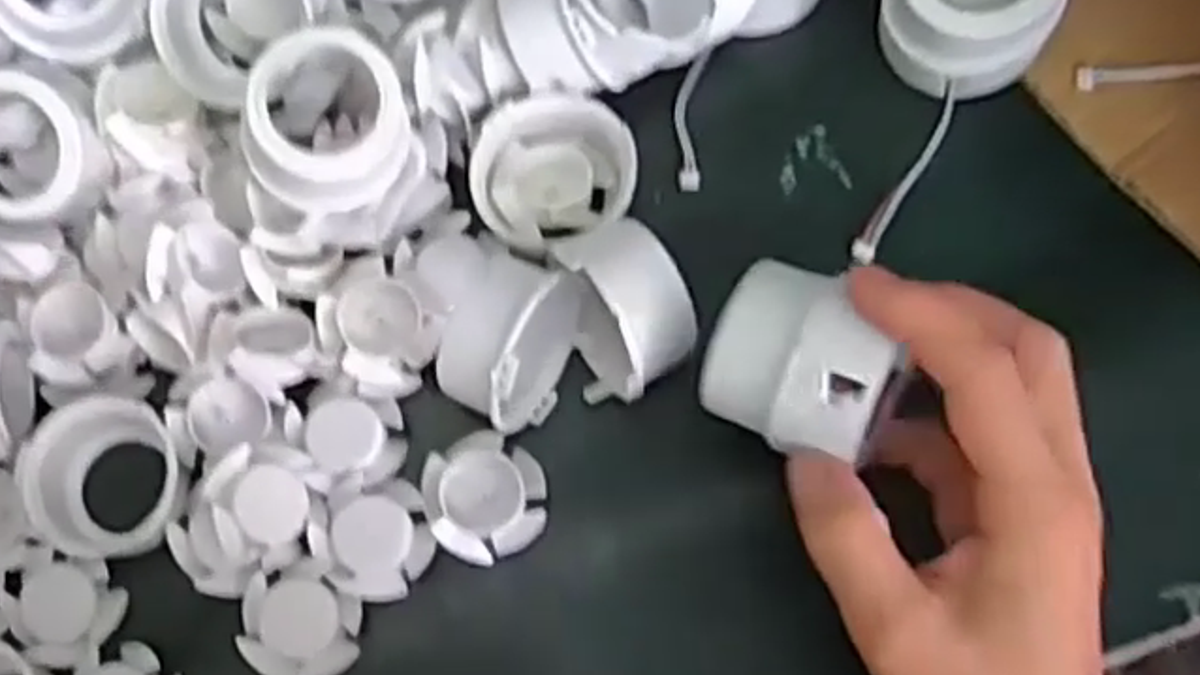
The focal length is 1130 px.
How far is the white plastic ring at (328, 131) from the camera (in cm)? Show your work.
Opposite edges: (328, 25), (328, 215)
Physical size: about 6.1 cm
Size in the image = 215 - 25 = 190 px
Depth = focal length * physical size / size in the image = 1130 * 6.1 / 190 = 36.3 cm
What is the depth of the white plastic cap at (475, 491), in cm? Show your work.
Opposite edges: (483, 430), (483, 567)
Physical size: about 4.6 cm
Size in the image = 567 - 430 = 137 px
Depth = focal length * physical size / size in the image = 1130 * 4.6 / 137 = 37.9 cm
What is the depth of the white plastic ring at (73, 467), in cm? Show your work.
Opposite edges: (14, 478), (181, 478)
Physical size: about 5.9 cm
Size in the image = 181 - 14 = 167 px
Depth = focal length * physical size / size in the image = 1130 * 5.9 / 167 = 39.9 cm
